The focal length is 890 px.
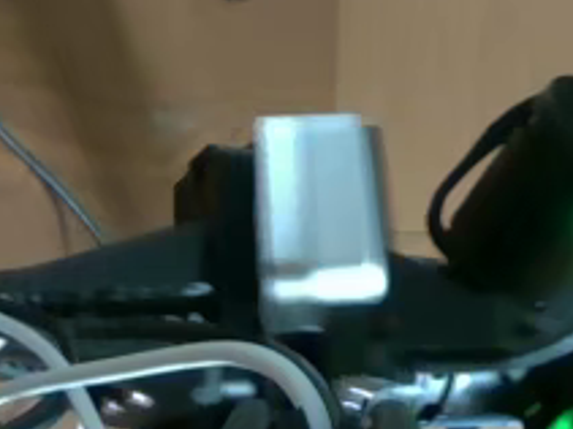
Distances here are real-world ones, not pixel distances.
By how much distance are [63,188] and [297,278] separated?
1.057 ft

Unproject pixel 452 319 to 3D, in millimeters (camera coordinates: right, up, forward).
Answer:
(50, -31, 268)

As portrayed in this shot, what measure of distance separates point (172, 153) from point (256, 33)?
21.5 cm

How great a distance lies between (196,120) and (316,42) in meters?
0.370

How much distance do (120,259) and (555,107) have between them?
129 mm

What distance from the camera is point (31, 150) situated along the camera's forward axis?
450mm

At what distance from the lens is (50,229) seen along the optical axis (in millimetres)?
471

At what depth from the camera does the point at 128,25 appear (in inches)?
21.66

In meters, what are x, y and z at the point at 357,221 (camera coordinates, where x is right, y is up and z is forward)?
(0.015, -0.001, 0.184)

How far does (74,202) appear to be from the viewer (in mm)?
489

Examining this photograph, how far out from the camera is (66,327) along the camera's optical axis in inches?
9.13

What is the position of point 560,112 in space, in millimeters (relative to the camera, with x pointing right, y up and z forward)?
(78, 29, 247)

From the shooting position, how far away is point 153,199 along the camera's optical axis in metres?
0.595

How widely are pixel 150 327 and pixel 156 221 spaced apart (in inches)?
14.63

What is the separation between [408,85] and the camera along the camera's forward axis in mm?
1069

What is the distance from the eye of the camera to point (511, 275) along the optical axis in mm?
262

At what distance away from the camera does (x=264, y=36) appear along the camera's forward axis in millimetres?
819
